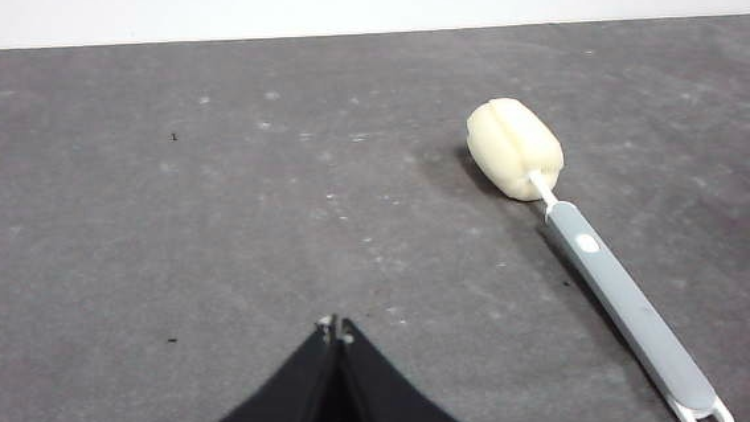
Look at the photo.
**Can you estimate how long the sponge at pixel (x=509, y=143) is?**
3.2 inches

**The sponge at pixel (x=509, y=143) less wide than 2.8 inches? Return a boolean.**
true

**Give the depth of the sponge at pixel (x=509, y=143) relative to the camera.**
16.2 inches

